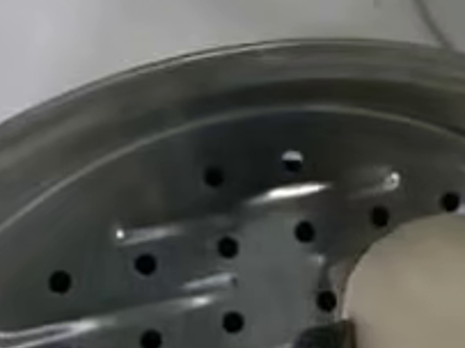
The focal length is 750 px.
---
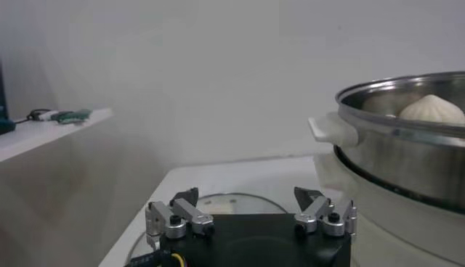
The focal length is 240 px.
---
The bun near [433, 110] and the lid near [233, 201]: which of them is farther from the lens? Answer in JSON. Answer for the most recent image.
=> {"value": "lid"}
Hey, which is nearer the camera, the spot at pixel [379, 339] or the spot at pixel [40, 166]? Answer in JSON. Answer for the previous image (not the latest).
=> {"value": "spot at pixel [379, 339]"}
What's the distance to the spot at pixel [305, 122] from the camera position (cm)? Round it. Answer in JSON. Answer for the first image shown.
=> {"value_cm": 26}
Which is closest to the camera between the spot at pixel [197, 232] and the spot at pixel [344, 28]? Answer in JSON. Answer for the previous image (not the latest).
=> {"value": "spot at pixel [197, 232]"}
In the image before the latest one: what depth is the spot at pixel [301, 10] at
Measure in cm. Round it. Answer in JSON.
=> {"value_cm": 39}
